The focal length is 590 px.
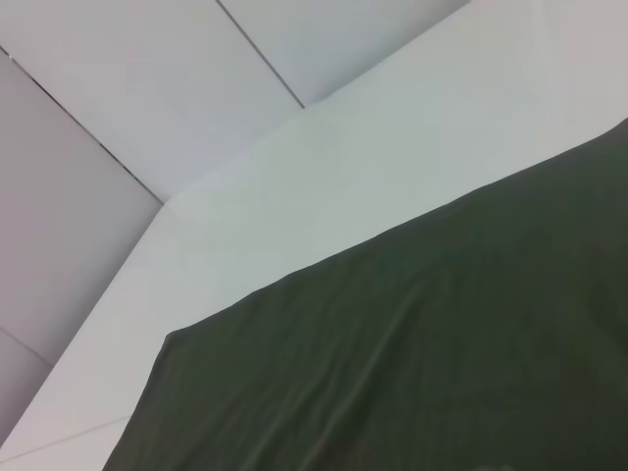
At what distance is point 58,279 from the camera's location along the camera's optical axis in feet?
3.328

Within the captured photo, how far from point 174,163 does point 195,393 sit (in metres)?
0.681

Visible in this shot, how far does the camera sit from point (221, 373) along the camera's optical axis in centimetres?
53.9

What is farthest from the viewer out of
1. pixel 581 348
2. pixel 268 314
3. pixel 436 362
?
pixel 268 314

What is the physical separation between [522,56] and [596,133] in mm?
202

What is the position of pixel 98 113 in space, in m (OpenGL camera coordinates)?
(-0.404, 0.225, -1.093)

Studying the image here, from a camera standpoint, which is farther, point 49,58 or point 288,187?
point 49,58

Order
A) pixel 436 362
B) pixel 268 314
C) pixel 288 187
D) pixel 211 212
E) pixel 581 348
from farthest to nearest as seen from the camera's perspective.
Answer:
pixel 211 212 > pixel 288 187 > pixel 268 314 > pixel 436 362 > pixel 581 348

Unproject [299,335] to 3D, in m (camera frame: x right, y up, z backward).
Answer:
(-0.017, -0.082, -0.493)

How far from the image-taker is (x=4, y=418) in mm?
883

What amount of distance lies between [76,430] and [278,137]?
0.544 meters

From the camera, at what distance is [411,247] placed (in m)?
0.476

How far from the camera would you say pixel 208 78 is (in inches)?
39.46

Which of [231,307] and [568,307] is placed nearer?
[568,307]

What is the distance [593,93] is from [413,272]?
0.196 m

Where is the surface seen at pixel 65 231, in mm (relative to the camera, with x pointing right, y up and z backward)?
(-446, 9, -1048)

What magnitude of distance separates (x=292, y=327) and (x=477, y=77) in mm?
336

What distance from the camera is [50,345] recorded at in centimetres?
97.2

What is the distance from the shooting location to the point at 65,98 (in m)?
1.087

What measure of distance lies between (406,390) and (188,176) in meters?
0.880

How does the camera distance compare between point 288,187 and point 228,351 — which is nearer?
point 228,351

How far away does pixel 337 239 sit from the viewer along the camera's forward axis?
1.894ft

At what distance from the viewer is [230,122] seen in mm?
1055
